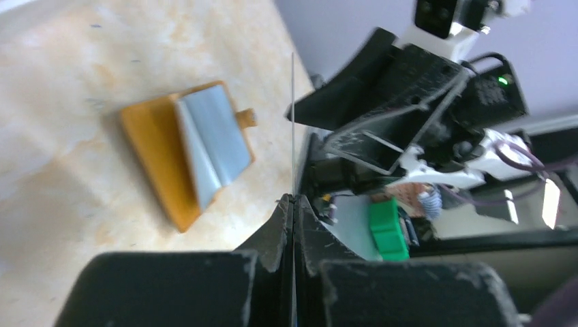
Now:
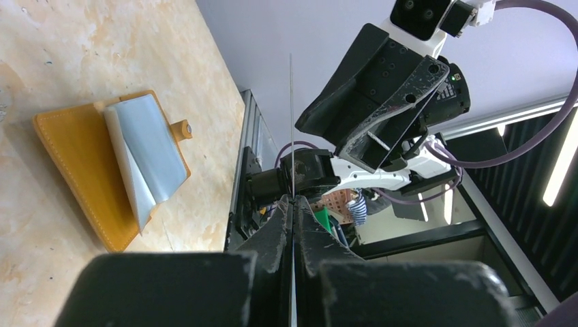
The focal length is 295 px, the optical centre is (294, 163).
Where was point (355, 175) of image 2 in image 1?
[423, 169]
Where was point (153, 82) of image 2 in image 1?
[223, 73]
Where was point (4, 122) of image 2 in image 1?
[100, 115]
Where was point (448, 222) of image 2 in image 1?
[548, 224]
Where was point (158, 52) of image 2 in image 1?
[229, 43]
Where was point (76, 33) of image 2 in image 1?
[158, 33]
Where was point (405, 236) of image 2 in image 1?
[489, 234]
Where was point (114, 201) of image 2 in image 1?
[183, 183]
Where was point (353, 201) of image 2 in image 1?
[425, 194]
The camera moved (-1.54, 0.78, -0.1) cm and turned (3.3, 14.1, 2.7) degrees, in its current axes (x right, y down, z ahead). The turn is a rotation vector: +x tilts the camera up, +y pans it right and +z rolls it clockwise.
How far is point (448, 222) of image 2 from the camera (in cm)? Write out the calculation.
Match in image 1: (548, 224)
Lens distortion: small
With the camera's turn undone = (548, 224) rotated by (-3.3, -14.1, -2.7) degrees = (446, 222)
Parallax in x = 446 - 448 = -2 px, too small to triangulate
Depth ≈ 429.7 cm
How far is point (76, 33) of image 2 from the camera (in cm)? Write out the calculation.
Match in image 1: (158, 33)
Lens distortion: small
With the camera's turn undone = (158, 33) rotated by (-3.3, -14.1, -2.7) degrees = (55, 43)
Parallax in x = 55 - 76 = -21 px
Pixels from centre = 55 - 294 = -239 px
Depth = (focal length · move right - pixels from centre · move ahead) / parallax = (295 · (-1.54) - (-239) · (-0.1)) / (-21) = (-454.3 - 23.9) / (-21) = -478.2 / (-21) = 22.8 cm
